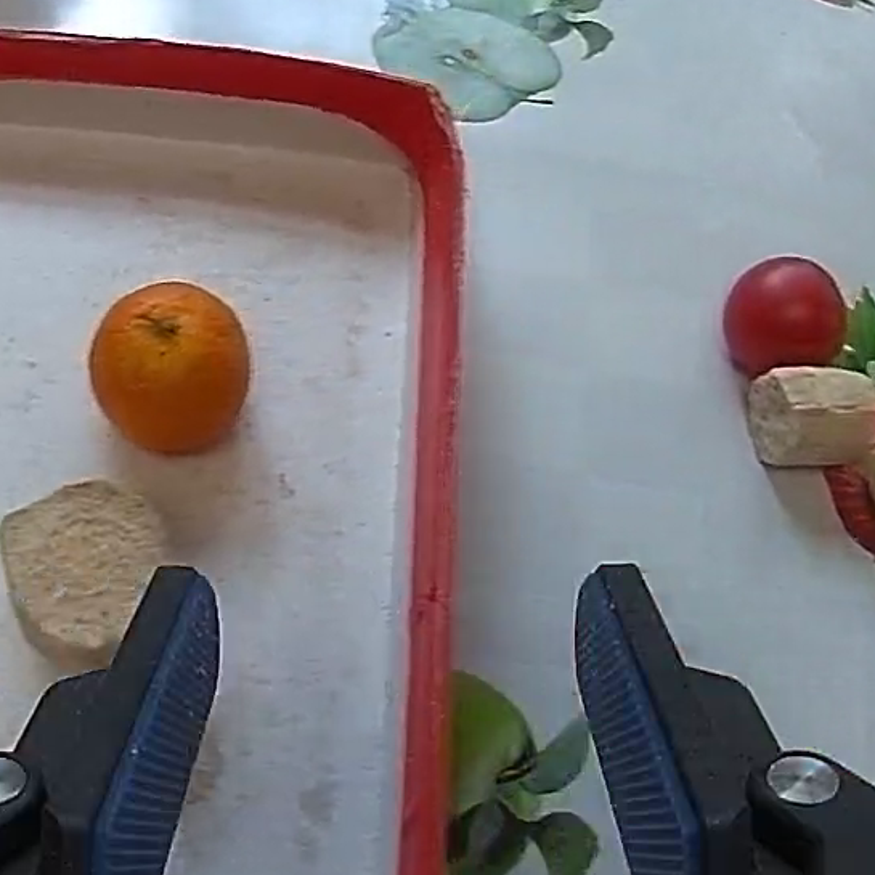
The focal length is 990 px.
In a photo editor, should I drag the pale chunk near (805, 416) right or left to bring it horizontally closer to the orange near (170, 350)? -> Left.
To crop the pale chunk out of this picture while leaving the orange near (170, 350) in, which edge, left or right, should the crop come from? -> Right.
